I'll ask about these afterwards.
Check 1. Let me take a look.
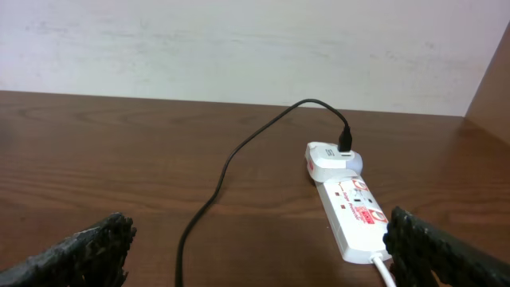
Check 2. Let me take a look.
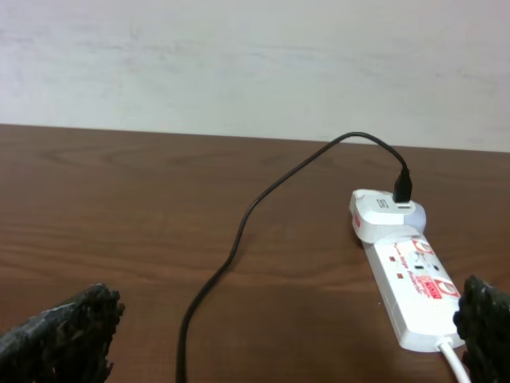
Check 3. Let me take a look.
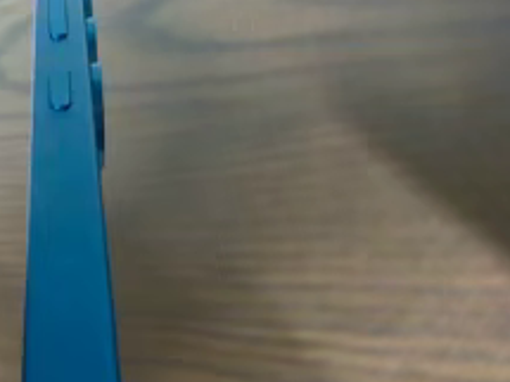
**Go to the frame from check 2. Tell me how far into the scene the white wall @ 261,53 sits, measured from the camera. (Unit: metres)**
Estimated at 0.545 metres.

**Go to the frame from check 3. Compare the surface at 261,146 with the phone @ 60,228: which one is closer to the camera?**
The phone @ 60,228 sits closer.

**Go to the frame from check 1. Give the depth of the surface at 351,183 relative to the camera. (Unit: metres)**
Roughly 0.334 metres from the viewpoint.

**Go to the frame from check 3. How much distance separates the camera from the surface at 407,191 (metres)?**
Its depth is about 0.277 metres.

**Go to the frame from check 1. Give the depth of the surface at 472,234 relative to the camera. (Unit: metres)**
Depth: 0.316 metres.

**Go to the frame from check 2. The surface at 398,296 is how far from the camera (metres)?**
Around 0.280 metres.

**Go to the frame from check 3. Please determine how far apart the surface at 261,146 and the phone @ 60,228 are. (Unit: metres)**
Somewhere around 0.221 metres.

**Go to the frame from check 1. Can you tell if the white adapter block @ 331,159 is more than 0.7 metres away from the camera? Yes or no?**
No

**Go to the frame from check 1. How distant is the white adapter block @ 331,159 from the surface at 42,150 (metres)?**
Somewhere around 0.447 metres.

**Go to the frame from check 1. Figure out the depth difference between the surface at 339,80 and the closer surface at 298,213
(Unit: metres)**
That's about 0.273 metres.

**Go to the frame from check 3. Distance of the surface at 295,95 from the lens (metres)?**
0.318 metres.

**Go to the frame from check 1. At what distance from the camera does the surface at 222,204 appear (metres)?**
I'd estimate 0.328 metres.

